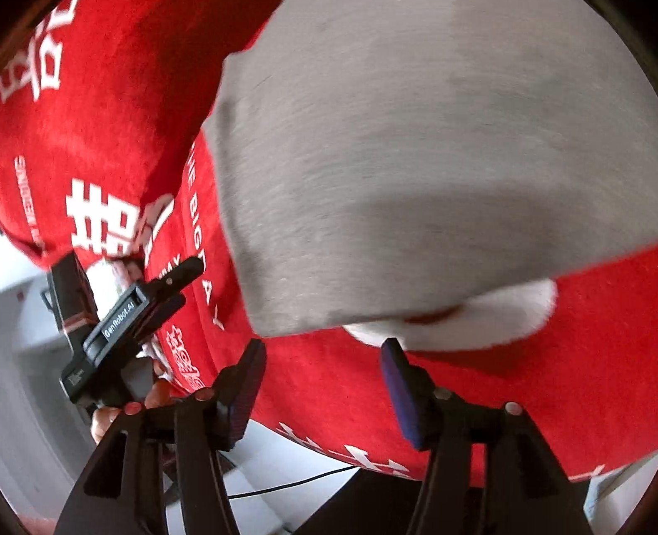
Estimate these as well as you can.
### How far off is point <442, 265> from whoever took this picture?
1. 0.082 m 2. 0.058 m 3. 0.115 m 4. 0.041 m
3

### Tell me by how much point <287, 104> is farther from the camera than point <438, 247>.
1. 0.023 m 2. 0.038 m 3. 0.013 m
2

### In three-dimensional space, how far apart are point <314, 195> and point <438, 247>?
1. 0.112 m 2. 0.079 m
2

